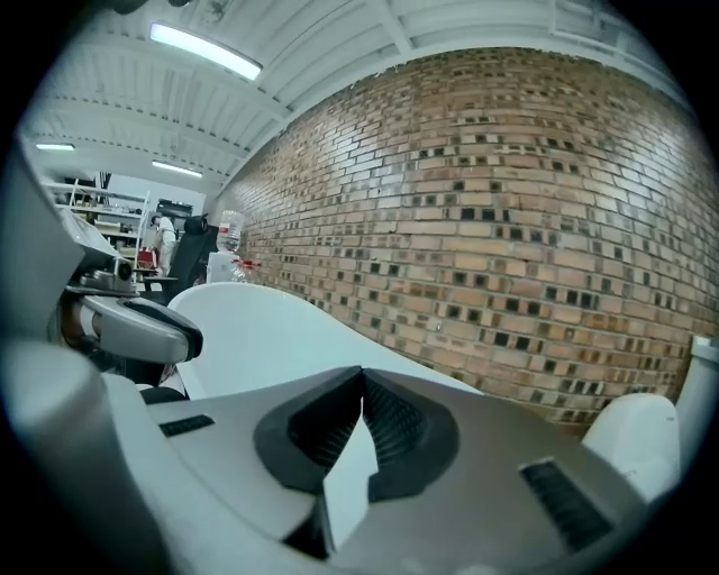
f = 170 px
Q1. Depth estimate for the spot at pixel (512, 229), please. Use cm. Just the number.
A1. 45.8

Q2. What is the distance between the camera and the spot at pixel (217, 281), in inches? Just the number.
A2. 57.4

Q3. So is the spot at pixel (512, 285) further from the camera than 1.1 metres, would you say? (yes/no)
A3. no

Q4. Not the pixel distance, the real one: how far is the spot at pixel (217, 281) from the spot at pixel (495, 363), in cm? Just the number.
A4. 223.0

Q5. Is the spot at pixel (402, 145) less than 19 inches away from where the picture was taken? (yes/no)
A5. no

